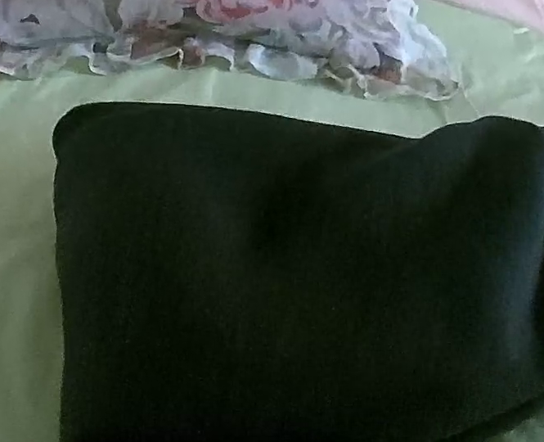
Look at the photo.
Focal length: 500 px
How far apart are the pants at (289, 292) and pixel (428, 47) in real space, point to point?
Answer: 15.0in
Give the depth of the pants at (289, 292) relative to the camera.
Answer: 5.7in
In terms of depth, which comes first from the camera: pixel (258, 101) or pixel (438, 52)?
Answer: pixel (258, 101)
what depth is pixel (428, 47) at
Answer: 17.5in
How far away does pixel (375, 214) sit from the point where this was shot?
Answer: 6.7in
